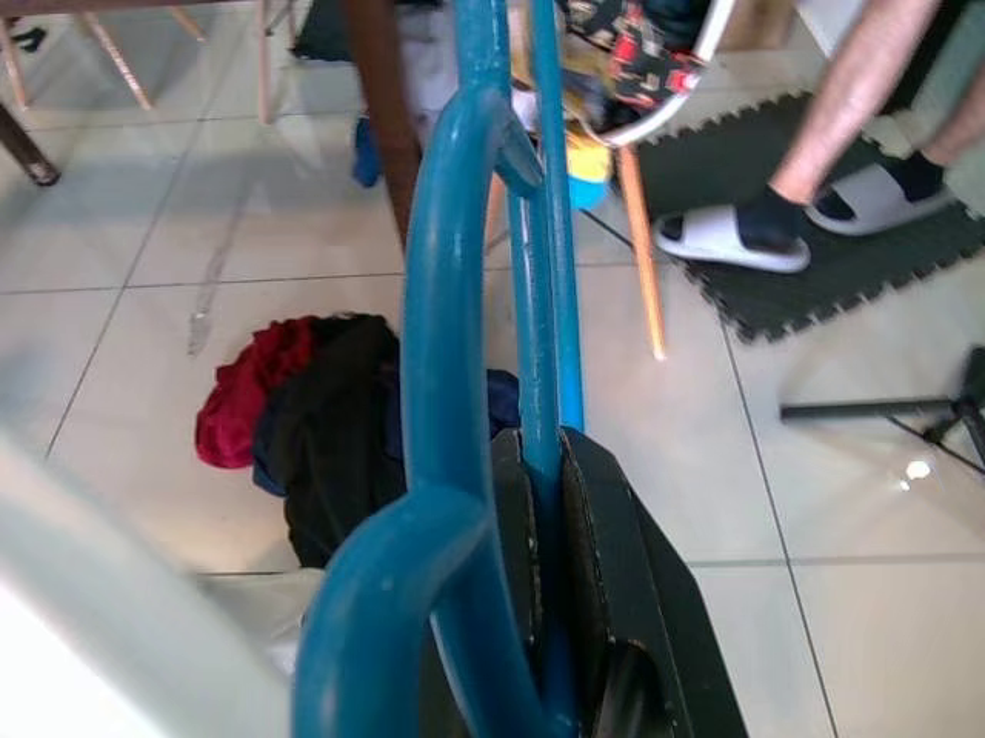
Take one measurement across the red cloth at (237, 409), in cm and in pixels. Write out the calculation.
Physical span ≈ 24.4 cm
Edge pixels: (207, 463), (289, 320)
Span in the image = √((289 − 207)² + (463 − 320)²) = 165 px
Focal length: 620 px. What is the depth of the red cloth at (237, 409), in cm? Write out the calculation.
Distance = focal length × physical span / span in the image = 620 × 24.4 / 165 = 91.7 cm
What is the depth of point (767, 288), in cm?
107.3
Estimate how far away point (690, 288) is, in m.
1.092
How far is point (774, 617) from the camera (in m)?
0.776
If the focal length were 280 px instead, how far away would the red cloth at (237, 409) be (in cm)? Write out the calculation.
Distance = focal length × physical span / span in the image = 280 × 24.4 / 165 = 41.4 cm
